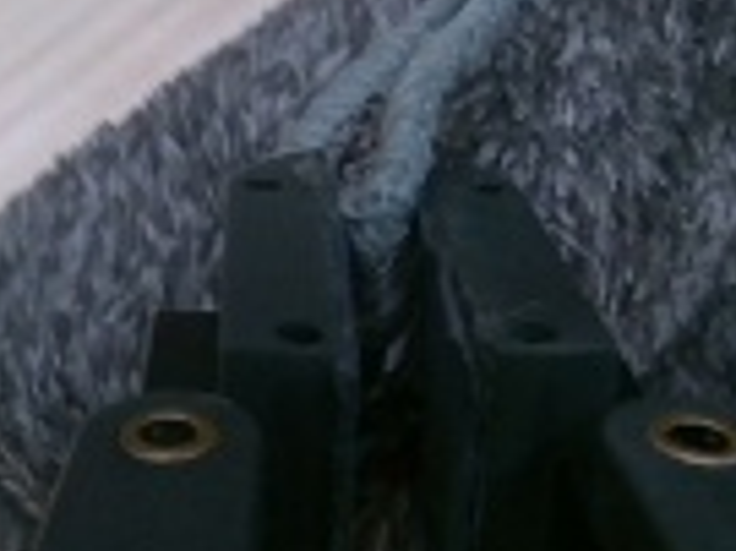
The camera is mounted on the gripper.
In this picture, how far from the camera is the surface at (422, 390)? ~91 mm.
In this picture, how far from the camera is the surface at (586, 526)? ~75 mm.
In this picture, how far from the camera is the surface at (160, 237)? ~152 mm.
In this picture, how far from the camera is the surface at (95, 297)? ~142 mm.
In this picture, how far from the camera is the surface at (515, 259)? ~88 mm.
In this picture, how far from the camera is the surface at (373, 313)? ~95 mm.
